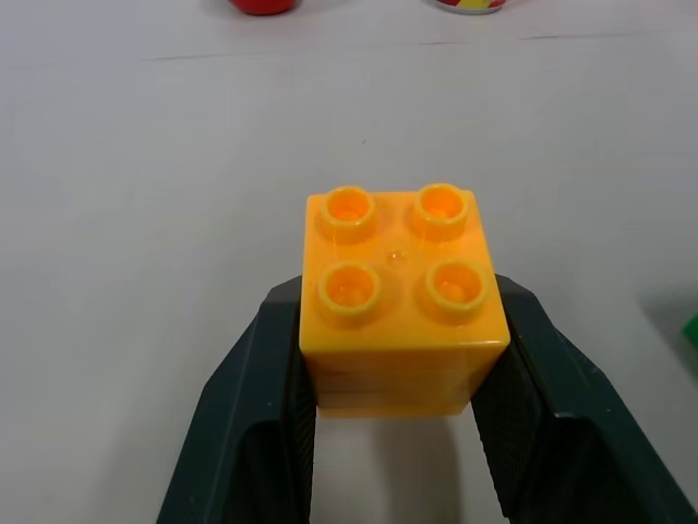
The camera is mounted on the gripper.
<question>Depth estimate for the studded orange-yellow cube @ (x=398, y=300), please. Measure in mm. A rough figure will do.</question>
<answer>69</answer>
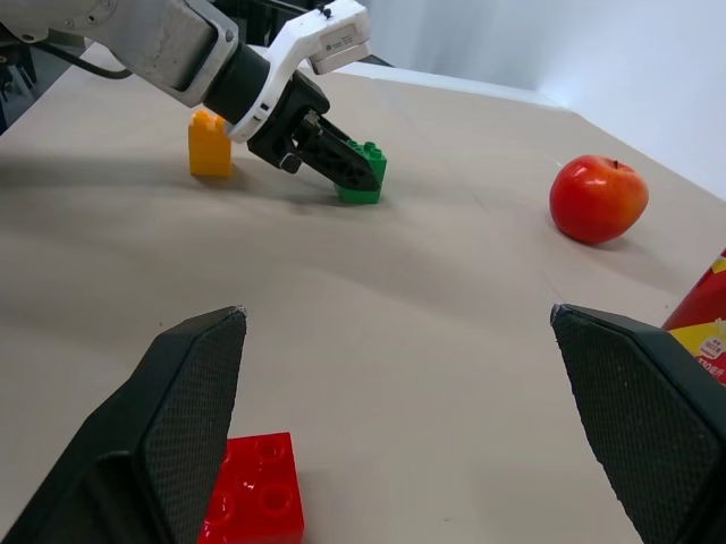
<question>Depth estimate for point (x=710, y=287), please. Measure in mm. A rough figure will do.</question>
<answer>242</answer>
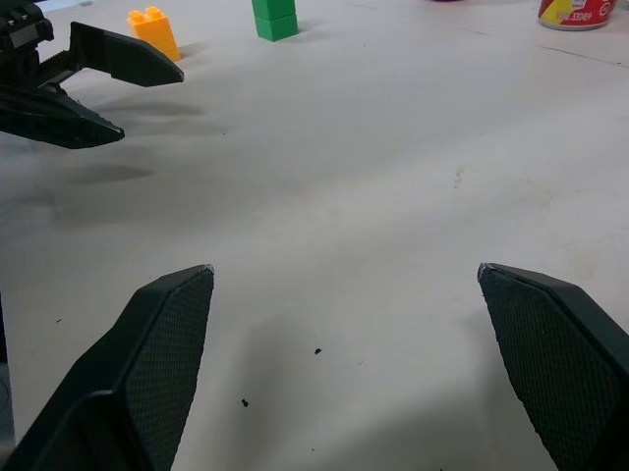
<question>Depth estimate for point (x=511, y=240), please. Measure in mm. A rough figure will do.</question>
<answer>155</answer>
